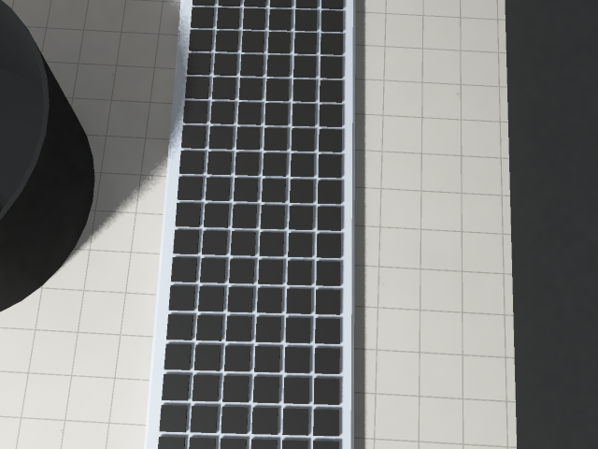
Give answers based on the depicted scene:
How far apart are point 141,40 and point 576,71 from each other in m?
0.316

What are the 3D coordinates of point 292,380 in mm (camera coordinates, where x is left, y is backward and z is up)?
(4, -479, -98)

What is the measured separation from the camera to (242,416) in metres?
0.472

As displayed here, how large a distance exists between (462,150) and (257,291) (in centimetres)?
18.0

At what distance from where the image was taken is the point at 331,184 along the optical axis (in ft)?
1.699

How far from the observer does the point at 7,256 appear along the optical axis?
44.2 centimetres

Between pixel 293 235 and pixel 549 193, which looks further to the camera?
pixel 293 235

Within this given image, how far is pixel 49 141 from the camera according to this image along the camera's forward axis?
1.403 ft

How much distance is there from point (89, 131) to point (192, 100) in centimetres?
7.9

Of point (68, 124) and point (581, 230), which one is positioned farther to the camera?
point (68, 124)

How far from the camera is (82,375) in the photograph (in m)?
0.495

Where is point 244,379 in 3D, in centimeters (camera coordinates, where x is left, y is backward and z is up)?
(3.4, -47.8, -9.7)

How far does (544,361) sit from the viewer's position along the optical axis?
439mm

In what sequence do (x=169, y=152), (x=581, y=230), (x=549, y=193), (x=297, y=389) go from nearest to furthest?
(x=581, y=230), (x=549, y=193), (x=297, y=389), (x=169, y=152)

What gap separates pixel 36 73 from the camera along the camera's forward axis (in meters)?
0.528

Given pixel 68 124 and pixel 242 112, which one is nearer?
pixel 68 124

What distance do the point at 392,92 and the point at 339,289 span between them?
0.157 meters

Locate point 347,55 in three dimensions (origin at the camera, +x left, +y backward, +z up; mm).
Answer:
(-35, -551, 122)

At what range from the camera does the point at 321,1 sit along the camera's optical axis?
22.07 inches

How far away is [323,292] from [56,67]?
26.1 cm

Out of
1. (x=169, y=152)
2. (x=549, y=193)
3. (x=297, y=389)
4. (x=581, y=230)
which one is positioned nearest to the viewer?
(x=581, y=230)

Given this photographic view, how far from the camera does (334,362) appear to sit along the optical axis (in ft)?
1.581

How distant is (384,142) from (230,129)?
111mm
